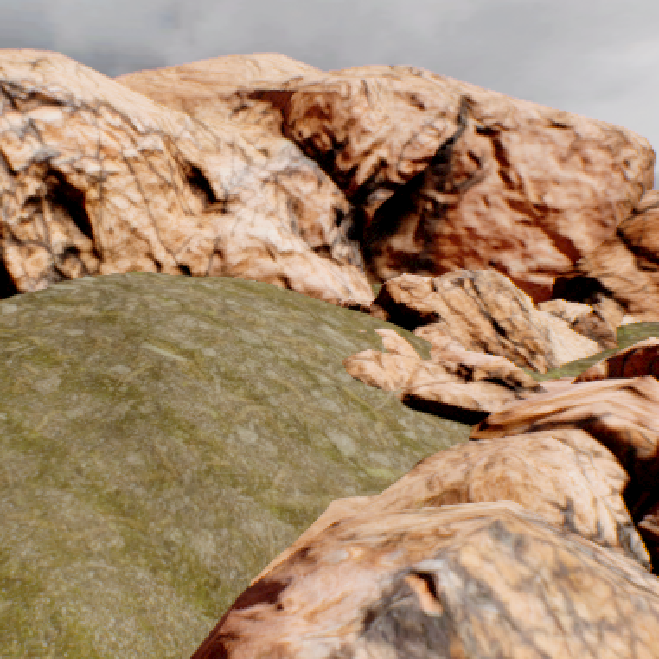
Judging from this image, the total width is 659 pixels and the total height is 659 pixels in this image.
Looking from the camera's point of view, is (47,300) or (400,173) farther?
(400,173)

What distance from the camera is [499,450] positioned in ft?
46.7

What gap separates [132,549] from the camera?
11.8 meters

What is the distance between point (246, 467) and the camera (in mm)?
14940

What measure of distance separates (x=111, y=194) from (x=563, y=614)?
2695 centimetres

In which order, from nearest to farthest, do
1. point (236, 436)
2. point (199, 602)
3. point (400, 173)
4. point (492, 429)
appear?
point (199, 602)
point (236, 436)
point (492, 429)
point (400, 173)

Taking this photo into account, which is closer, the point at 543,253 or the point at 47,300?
the point at 47,300

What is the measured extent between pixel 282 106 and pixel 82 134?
17.6 m

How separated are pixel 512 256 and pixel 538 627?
3953 centimetres

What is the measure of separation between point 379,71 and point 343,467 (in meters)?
38.5

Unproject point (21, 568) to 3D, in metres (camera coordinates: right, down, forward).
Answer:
(-6.19, 4.80, 10.39)

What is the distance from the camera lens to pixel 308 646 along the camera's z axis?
3.95 m

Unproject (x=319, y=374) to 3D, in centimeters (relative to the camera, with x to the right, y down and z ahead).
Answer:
(-50, 165, 2068)

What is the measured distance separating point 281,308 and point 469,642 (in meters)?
22.9

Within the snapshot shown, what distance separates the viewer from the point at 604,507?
13.2 m

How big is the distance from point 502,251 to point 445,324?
51.0 ft

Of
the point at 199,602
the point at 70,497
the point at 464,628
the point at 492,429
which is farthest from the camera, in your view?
the point at 492,429

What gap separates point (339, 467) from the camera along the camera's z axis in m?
16.3

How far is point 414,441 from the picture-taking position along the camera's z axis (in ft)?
61.6

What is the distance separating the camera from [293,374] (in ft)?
65.5

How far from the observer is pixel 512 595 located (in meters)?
4.74

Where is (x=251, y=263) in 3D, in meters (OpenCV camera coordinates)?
(-4.71, -3.89, 32.14)

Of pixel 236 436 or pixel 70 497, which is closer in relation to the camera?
pixel 70 497
